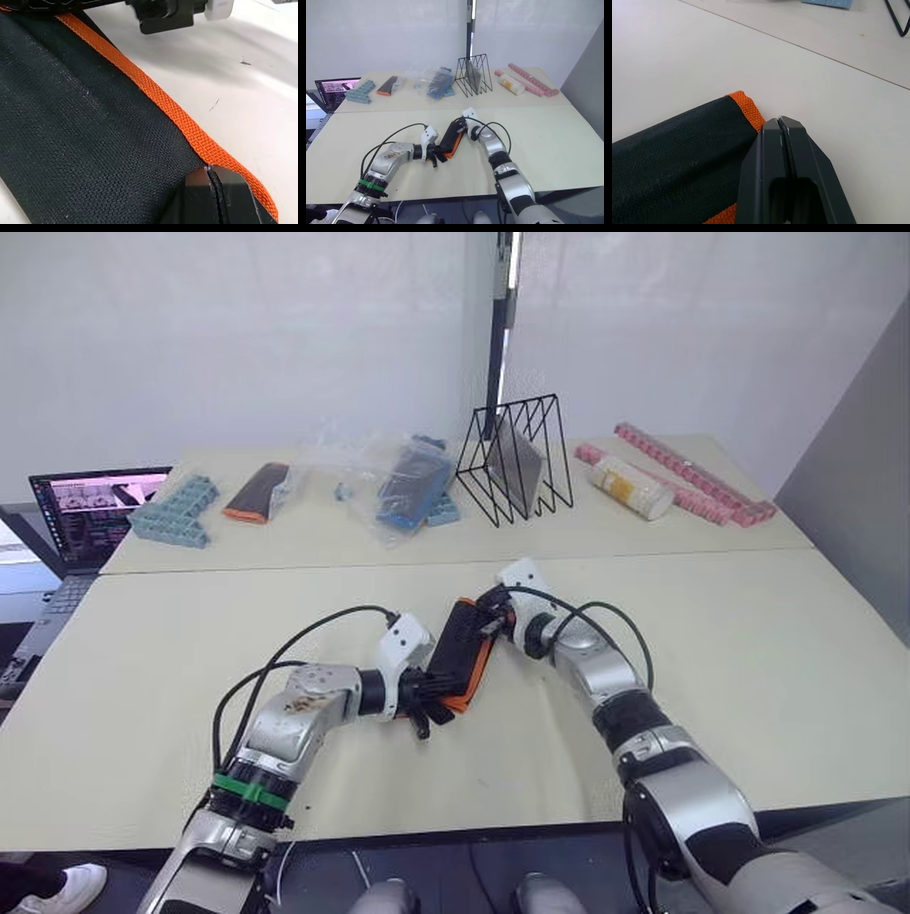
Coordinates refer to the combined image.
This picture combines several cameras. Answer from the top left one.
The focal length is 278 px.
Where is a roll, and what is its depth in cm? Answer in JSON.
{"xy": [66, 135], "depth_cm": 9.7}
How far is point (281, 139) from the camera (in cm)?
13.4
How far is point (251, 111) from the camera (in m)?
0.14
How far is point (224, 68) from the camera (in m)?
0.16
